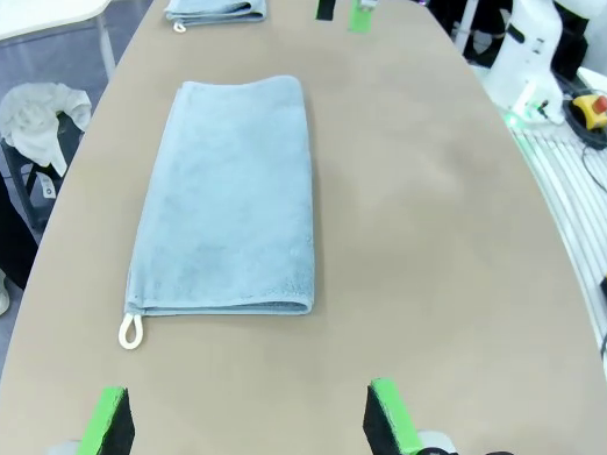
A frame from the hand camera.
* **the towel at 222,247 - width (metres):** 0.176
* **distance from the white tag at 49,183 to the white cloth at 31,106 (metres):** 0.278
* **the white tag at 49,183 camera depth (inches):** 52.4
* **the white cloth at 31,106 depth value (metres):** 1.200
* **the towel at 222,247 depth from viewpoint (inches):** 15.9
